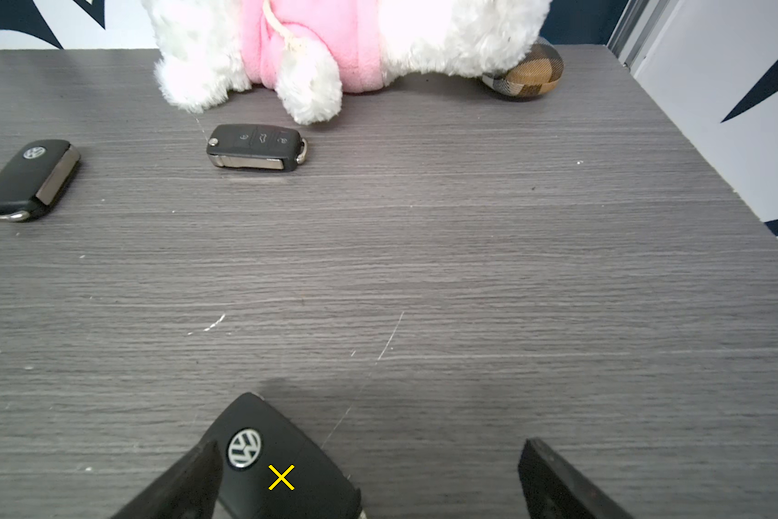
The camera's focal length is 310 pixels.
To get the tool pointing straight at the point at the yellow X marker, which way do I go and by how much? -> Left 37 mm, down 25 mm.
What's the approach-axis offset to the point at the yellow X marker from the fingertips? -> Approximately 9 mm.
